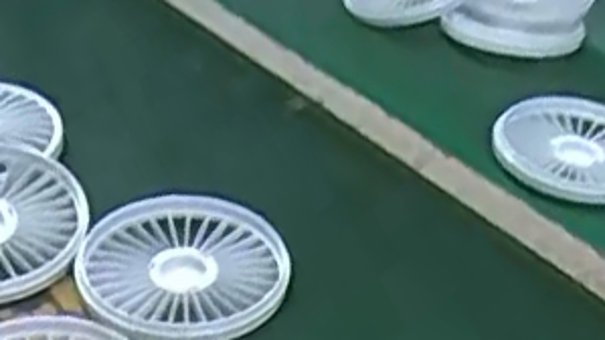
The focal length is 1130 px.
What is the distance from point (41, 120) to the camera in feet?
1.830

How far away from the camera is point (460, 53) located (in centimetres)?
75.7

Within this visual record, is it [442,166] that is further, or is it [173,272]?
[442,166]

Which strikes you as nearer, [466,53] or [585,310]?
[585,310]

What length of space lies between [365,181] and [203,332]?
127mm

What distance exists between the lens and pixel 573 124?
0.619 metres

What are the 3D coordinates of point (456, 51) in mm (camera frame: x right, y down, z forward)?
(103, -79, 757)

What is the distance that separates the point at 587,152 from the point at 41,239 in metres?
0.292

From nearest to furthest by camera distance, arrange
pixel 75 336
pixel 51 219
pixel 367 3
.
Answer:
pixel 75 336
pixel 51 219
pixel 367 3

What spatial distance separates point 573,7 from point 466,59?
0.077 m

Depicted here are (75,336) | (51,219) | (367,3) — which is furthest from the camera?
(367,3)

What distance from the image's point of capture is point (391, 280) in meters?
0.492

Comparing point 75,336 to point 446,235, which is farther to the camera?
point 446,235

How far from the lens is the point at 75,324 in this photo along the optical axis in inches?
17.33

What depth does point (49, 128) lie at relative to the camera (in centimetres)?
56.1

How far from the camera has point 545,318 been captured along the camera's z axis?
472 mm

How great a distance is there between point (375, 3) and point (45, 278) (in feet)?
1.157

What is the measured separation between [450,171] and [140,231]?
16.9 centimetres

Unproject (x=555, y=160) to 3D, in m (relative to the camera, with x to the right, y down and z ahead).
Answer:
(0.133, -0.005, 0.593)

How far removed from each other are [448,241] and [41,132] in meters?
0.206

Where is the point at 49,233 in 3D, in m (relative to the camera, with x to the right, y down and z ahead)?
(-0.110, 0.028, 0.493)

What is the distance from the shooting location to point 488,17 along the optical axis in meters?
0.725

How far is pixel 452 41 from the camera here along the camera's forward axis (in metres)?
0.733
